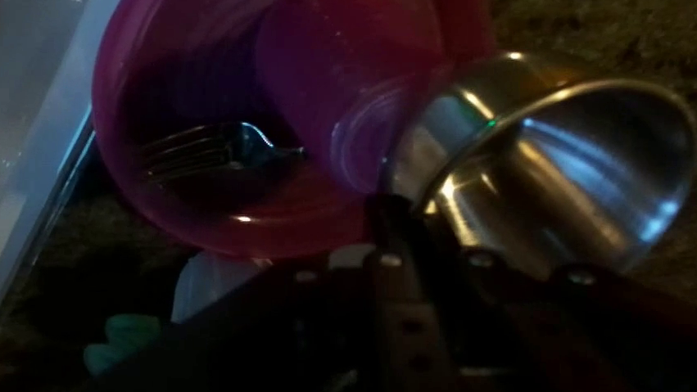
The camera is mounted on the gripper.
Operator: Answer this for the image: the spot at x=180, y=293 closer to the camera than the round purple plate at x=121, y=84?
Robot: No
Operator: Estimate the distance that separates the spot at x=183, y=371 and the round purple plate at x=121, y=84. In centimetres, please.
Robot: 18.9
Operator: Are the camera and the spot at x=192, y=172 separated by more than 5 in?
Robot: Yes
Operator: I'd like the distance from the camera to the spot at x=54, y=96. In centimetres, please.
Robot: 29.7
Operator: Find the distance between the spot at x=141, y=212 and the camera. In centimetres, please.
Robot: 31.0
